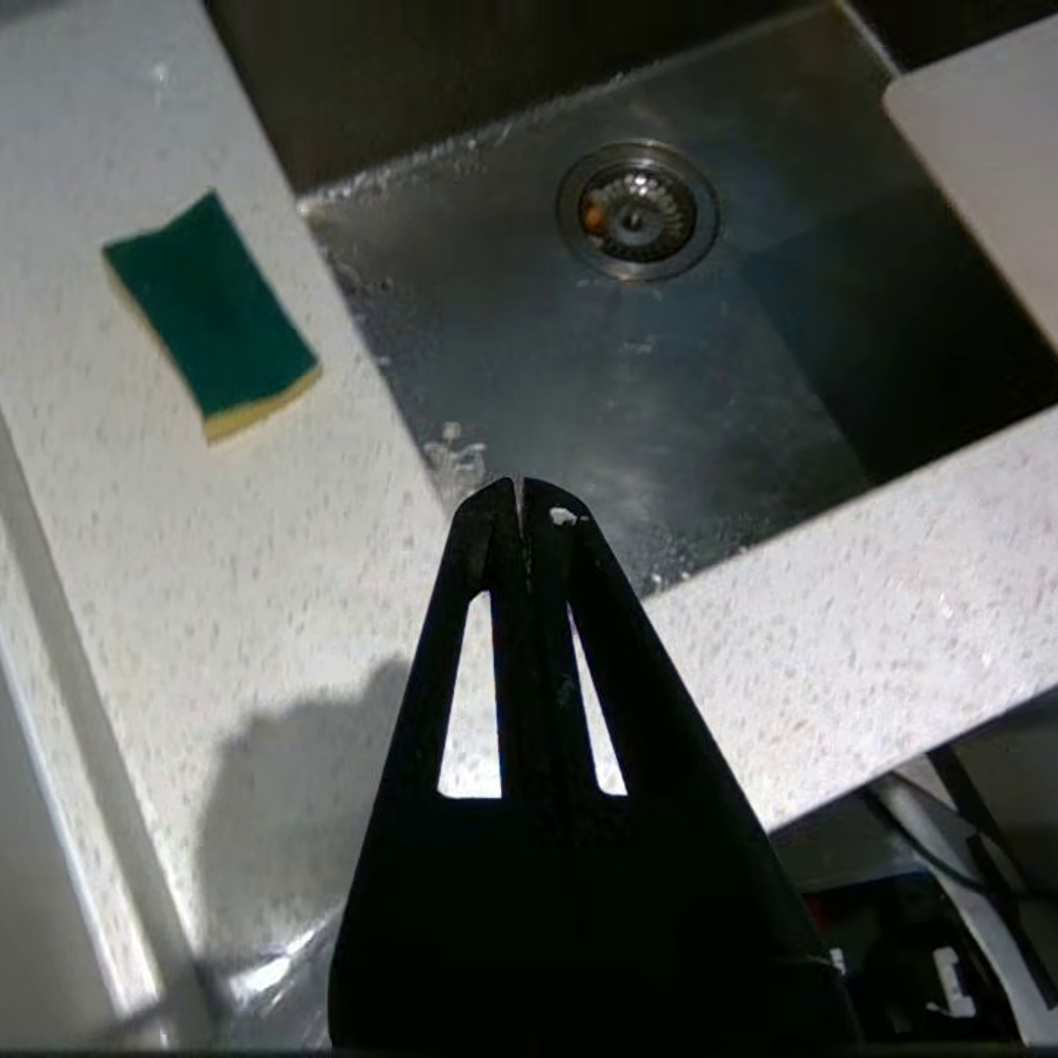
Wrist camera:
the sponge at pixel x=184, y=266 z-depth:
0.417 meters.
the sponge at pixel x=184, y=266 aperture needed:
0.051 meters.
